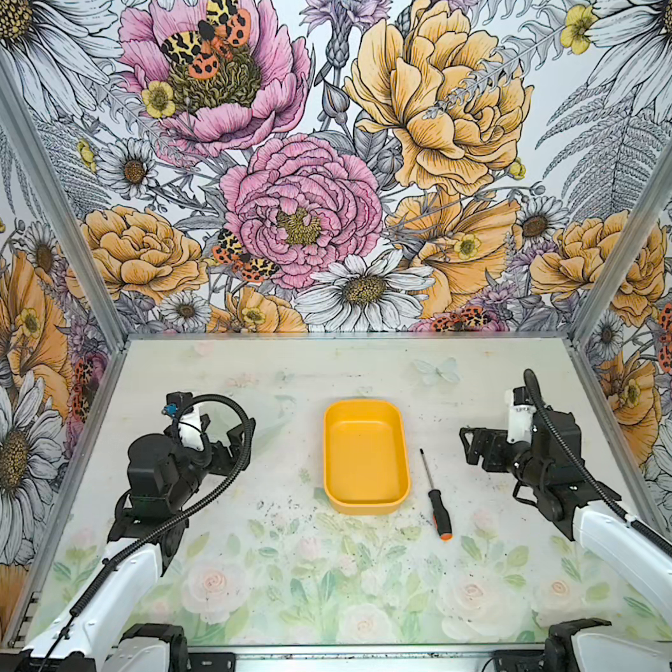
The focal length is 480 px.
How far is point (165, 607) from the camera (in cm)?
82.4
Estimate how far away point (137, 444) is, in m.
0.650
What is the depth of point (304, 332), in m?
1.277
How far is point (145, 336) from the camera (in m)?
1.276
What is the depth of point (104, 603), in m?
0.495
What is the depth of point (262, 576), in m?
0.859
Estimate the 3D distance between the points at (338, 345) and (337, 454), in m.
0.344
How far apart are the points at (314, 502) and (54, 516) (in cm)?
53.1
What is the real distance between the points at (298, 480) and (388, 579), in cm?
25.7
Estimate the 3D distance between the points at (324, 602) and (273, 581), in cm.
9.7
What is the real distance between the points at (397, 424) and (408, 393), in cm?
14.6
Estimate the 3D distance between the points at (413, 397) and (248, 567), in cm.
51.7
